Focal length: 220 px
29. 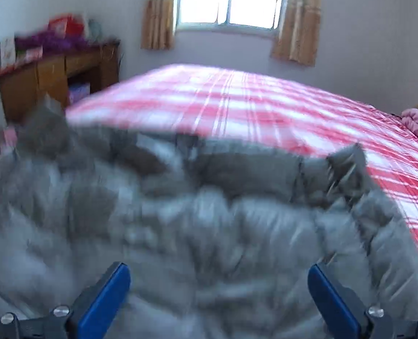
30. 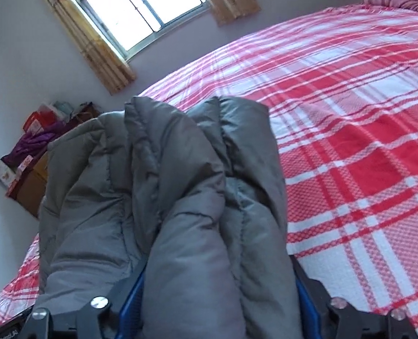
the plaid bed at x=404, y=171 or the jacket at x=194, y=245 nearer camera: The jacket.
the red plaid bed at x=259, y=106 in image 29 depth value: 23 inches.
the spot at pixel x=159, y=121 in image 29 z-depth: 17 inches.
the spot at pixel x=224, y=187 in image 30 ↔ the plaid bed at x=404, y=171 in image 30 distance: 6 inches.
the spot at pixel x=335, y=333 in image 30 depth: 2 inches.
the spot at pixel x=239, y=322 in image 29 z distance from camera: 5 inches.
